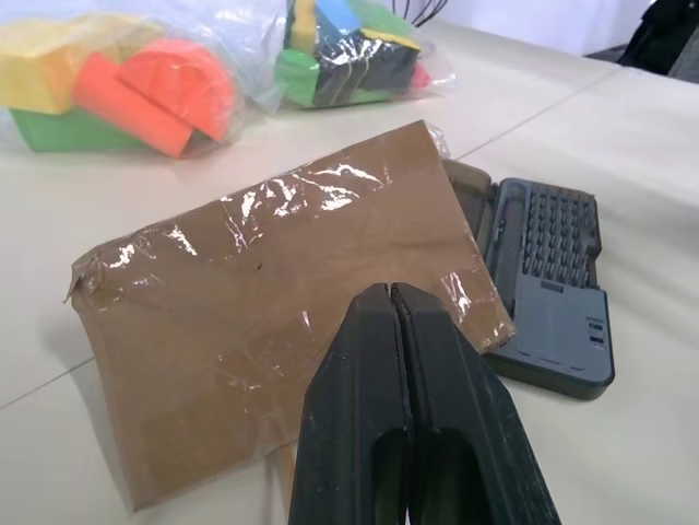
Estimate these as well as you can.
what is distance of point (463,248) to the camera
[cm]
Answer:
22.3 centimetres.
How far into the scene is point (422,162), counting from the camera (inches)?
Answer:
8.5 inches.
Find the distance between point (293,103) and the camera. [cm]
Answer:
47.6 centimetres.
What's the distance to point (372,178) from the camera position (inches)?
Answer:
8.4 inches.
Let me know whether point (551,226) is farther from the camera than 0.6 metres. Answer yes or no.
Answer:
No.
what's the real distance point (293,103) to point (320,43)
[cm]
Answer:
6.8 centimetres.
